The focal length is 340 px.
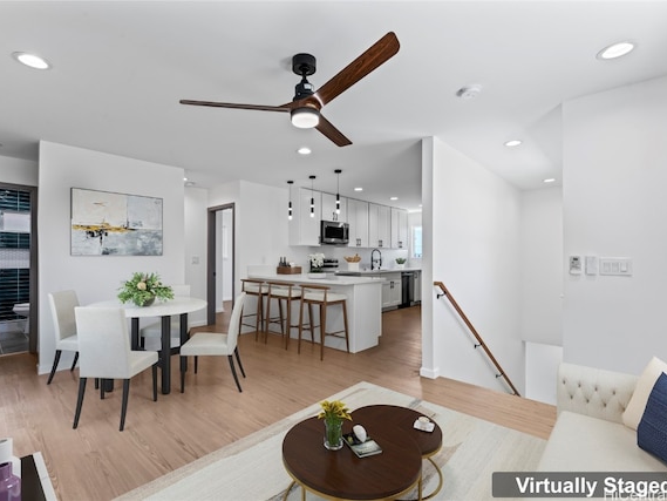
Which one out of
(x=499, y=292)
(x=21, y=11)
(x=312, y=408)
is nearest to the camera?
(x=21, y=11)

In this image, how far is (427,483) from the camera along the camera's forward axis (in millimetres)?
1901

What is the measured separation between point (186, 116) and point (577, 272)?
11.7 ft

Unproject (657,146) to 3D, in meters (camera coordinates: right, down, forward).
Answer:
(2.25, -0.73, 2.40)

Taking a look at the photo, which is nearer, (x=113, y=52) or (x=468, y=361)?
(x=113, y=52)

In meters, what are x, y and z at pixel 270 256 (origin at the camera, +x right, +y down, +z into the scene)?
(-1.16, 0.11, 6.09)

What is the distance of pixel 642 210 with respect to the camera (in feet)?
8.03

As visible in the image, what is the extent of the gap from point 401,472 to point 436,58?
2.29 m

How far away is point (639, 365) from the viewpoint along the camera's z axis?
2.46 m

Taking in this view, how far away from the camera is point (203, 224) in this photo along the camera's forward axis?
6.29 meters

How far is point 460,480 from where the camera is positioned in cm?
193

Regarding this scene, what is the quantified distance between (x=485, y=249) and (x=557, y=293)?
2.69 m

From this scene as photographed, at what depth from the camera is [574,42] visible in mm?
2011

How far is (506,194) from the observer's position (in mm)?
5898

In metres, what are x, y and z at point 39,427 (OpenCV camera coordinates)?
(-2.20, 1.32, 2.45)

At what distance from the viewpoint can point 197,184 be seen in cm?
595

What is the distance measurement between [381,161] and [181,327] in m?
3.18

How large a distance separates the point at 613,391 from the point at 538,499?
0.94 m

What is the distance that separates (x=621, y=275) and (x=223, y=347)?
10.8 ft

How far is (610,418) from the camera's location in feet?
6.19

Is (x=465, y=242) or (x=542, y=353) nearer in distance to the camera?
(x=465, y=242)

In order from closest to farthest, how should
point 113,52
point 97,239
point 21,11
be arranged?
point 21,11, point 113,52, point 97,239

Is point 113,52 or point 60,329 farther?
point 60,329
